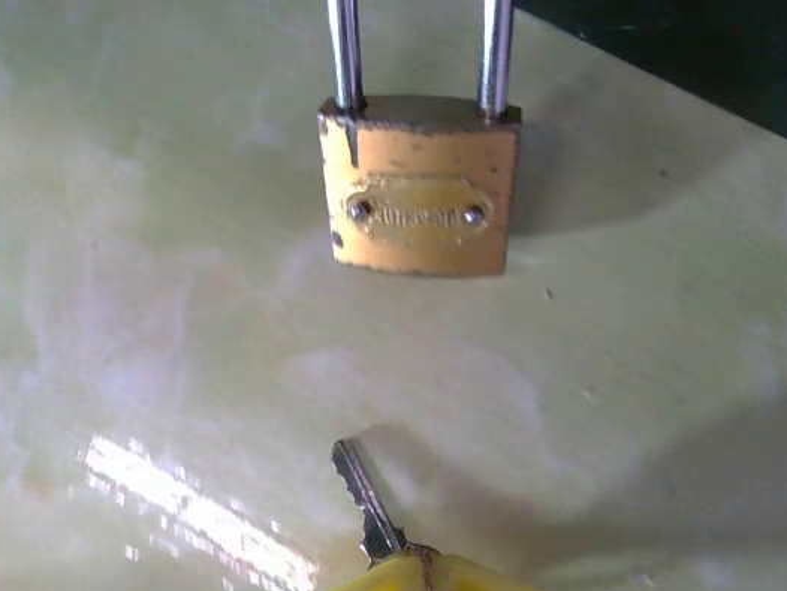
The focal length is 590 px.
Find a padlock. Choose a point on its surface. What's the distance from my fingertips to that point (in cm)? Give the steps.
Where the fingertips would meet: pixel (428, 588), depth ~ 9.3 cm
Padlock: pixel (418, 165), depth ~ 8.5 cm
Forward = object depth - fingertip depth = 8.5 - 9.3 = -0.8 cm
Right of the fingertips ~ -0.2 cm
Down from the fingertips ~ -6.5 cm
Total distance = sqrt(forward**2 + right**2 + down**2) = sqrt((-0.8)**2 + (-0.2)**2 + (-6.5)**2) = 6.6 cm
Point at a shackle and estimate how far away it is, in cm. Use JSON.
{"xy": [497, 75], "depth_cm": 7.9}
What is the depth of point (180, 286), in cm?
11.0
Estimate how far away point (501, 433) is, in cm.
10.3
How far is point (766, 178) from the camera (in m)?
0.103
